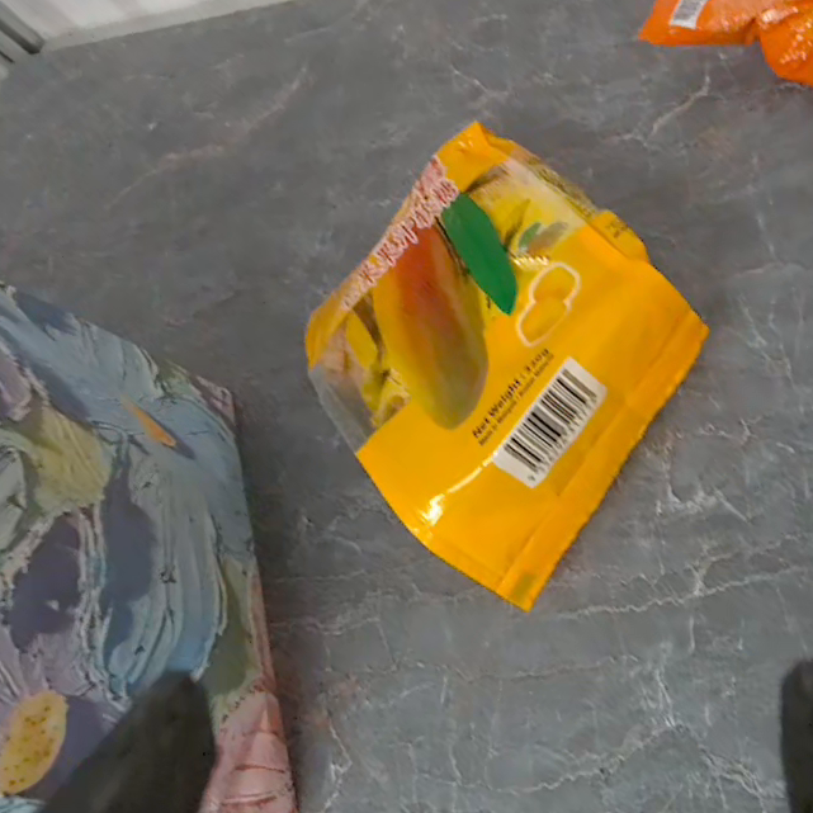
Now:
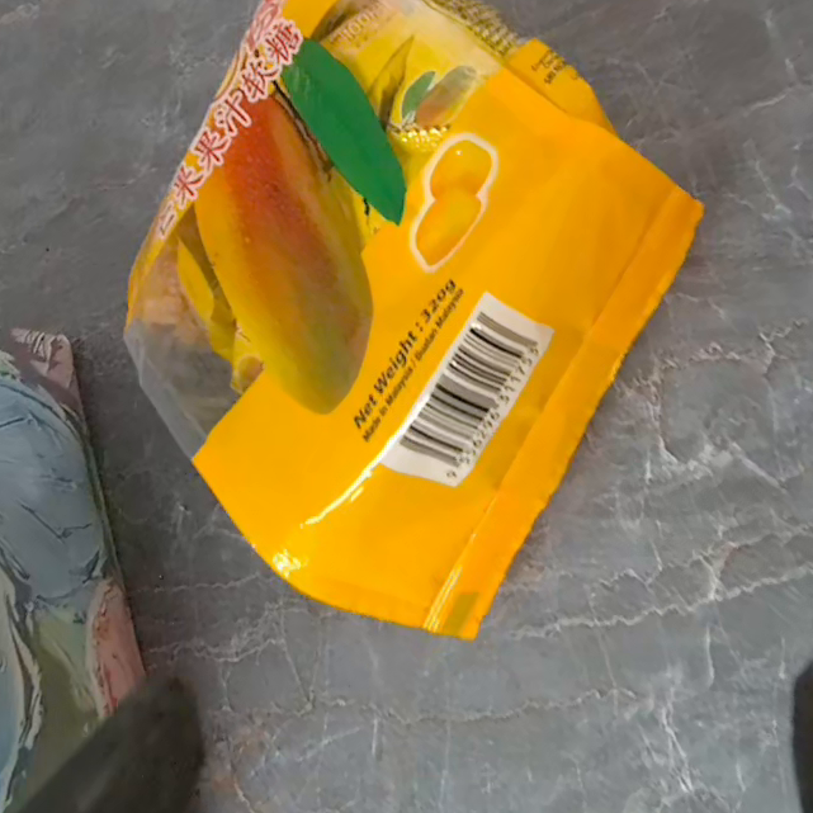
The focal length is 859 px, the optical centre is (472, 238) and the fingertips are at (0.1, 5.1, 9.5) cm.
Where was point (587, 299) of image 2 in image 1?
[629, 375]
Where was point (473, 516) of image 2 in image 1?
[540, 515]
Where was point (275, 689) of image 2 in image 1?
[369, 654]
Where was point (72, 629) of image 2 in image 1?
[241, 577]
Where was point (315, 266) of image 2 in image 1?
[450, 336]
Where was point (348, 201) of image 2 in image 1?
[477, 297]
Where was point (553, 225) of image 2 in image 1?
[613, 323]
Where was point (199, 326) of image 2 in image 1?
[355, 374]
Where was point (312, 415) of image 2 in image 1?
[442, 430]
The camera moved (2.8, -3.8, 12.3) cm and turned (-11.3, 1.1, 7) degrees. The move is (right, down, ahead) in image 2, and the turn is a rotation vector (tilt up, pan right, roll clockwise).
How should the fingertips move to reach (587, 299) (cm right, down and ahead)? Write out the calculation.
Match in image 1: (629, 375)
Lens distortion: small, but non-square pixels can throw off triangulation
Depth by eye ≈ 21.2 cm
Right of the camera = (x - centre x) × depth / focal length = (587 - 472) × 21.2 / 859 = 2.8 cm
Down from the camera = (y - centre y) × depth / focal length = (299 - 238) × 21.2 / 859 = 1.5 cm
Offset = (right, down, depth) - fingertips = (2.8, 1.5, 21.2) - (0.1, 5.1, 9.5) = (2.7, -3.6, 11.7) cm
Between the fingers? no
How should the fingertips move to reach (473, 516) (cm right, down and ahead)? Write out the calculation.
Match in image 1: (540, 515)
Lens distortion: small
Without the rotation = (540, 515) rotated by (11.3, -1.1, -7) degrees = (543, 328)
Parallax in y = 328 - 516 = -188 px
Pixels from centre = 328 - 238 = 90 px
Depth = (focal length × move down - pixels from centre × move ahead) / parallax = (859 × (-3.8) - 90 × 12.3) / (-188) = (-3264.2 - 1107) / (-188) = -4371.2 / (-188) = 23.3 cm
Right of the camera ≈ 0.0 cm
Down from the camera ≈ 7.0 cm
Offset = (right, down, depth) - fingertips = (0.0, 7.0, 23.3) - (0.1, 5.1, 9.5) = (-0.1, 1.9, 13.8) cm
Between the fingers? no
